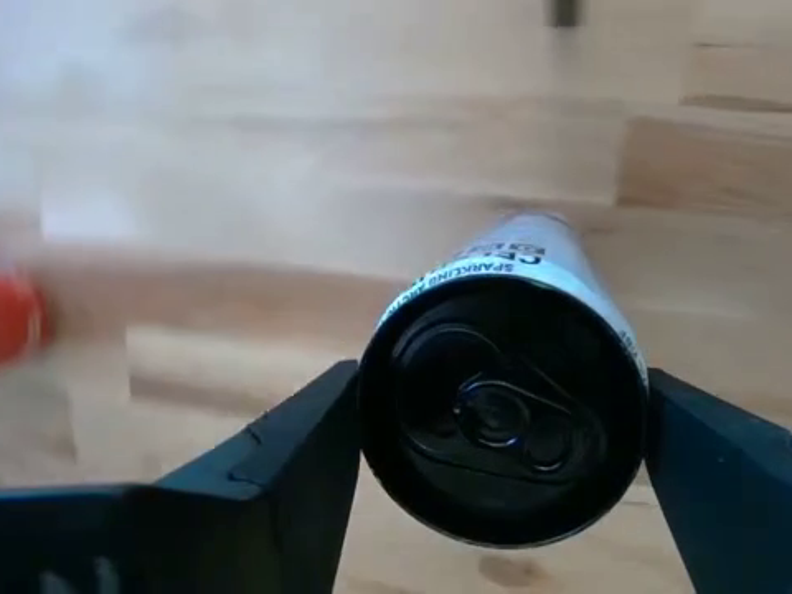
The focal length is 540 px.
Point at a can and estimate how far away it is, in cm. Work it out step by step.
Position in the image: (502, 380)
Edge pixels: (427, 275), (580, 530)
Size in pixels = sqrt((580 - 427)^2 + (530 - 275)^2) = 297 px
True size ≈ 5.4 cm
Depth = focal length * true size / size in pixels = 540 * 5.4 / 297 = 9.8 cm
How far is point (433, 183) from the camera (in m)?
0.24
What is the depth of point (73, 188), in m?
0.26
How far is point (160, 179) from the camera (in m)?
0.25
